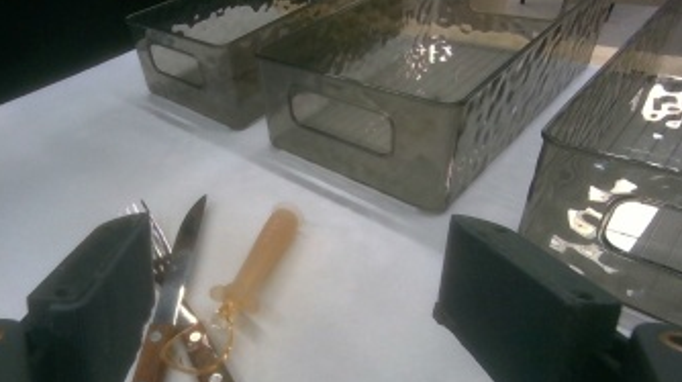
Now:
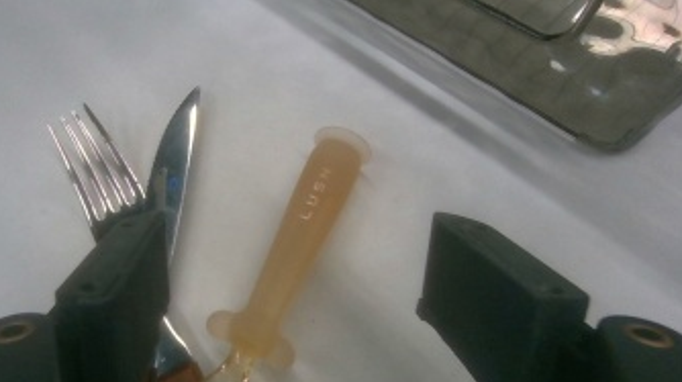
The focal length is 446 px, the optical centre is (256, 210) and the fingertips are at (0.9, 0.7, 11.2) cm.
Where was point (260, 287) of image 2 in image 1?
[241, 271]
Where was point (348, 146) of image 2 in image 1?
[291, 213]
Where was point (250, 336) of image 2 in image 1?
[235, 294]
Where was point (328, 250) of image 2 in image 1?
[281, 267]
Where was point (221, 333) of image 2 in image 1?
[218, 296]
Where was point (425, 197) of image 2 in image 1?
[337, 240]
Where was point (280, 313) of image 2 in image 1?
[253, 285]
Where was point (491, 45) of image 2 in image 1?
[365, 166]
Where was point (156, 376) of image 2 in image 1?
[172, 329]
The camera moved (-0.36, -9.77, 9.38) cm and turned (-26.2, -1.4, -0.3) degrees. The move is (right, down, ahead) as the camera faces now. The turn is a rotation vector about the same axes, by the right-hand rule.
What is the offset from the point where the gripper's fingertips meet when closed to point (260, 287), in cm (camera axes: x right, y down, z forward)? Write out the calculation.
Same point in image 1: (241, 271)
Lens distortion: small
Without the rotation = (241, 271) rotated by (26.2, 1.4, 0.3) degrees = (252, 61)
Shift in y = 61 − 287 = -226 px
Pixels from centre = 61 − 210 = -149 px
Depth = (focal length × move down − pixels from centre × move ahead) / shift = (446 × (-9.77) − (-149) × 9.38) / (-226) = (-4357.42 − (-1397.62)) / (-226) = -2959.8 / (-226) = 13.1 cm
Right of the camera = (x − centre x) × depth / focal length = (260 − 256) × 13.1 / 446 = 0.1 cm
Down from the camera = (y − centre y) × depth / focal length = (287 − 210) × 13.1 / 446 = 2.3 cm
From the fingertips = (right, down, depth) − fingertips = (0.1, 2.3, 13.1) − (0.9, 0.7, 11.2) = (-0.8, 1.6, 1.9) cm
Is that point where the fingertips would close? no
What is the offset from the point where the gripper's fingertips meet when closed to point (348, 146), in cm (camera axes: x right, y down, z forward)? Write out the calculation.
Same point in image 1: (291, 213)
Lens distortion: small
Without the rotation = (291, 213) rotated by (26.2, 1.4, 0.3) degrees = (307, -6)
Shift in y = -6 − 146 = -152 px
Pixels from centre = -6 − 210 = -216 px
Depth = (focal length × move down − pixels from centre × move ahead) / shift = (446 × (-9.77) − (-216) × 9.38) / (-152) = (-4357.42 − (-2026.08)) / (-152) = -2331.34 / (-152) = 15.3 cm
Right of the camera = (x − centre x) × depth / focal length = (348 − 256) × 15.3 / 446 = 3.2 cm
Down from the camera = (y − centre y) × depth / focal length = (146 − 210) × 15.3 / 446 = -2.2 cm
From the fingertips = (right, down, depth) − fingertips = (3.2, -2.2, 15.3) − (0.9, 0.7, 11.2) = (2.3, -2.9, 4.1) cm
Is that point where the fingertips would close? no
